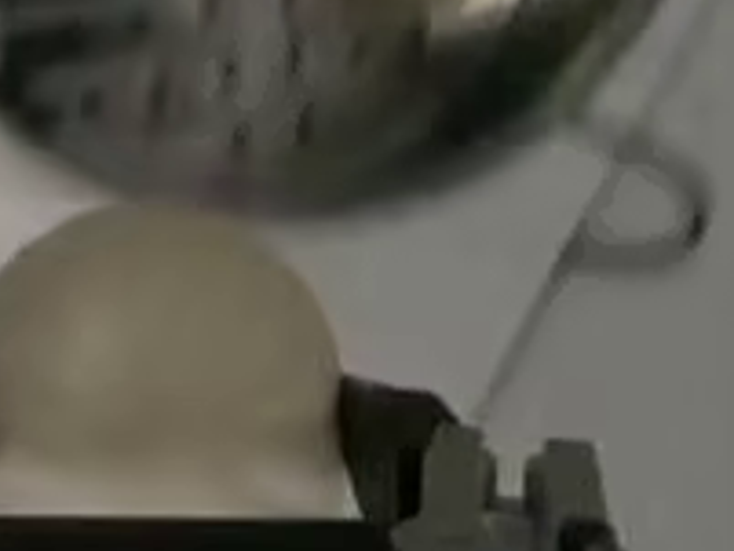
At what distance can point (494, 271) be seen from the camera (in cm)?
62.5

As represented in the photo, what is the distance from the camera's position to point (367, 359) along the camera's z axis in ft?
1.965

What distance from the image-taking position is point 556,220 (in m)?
0.640

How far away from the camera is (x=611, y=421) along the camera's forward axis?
66.9cm

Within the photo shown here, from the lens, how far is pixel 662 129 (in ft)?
2.164

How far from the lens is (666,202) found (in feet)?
2.190

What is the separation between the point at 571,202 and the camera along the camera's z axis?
643 mm
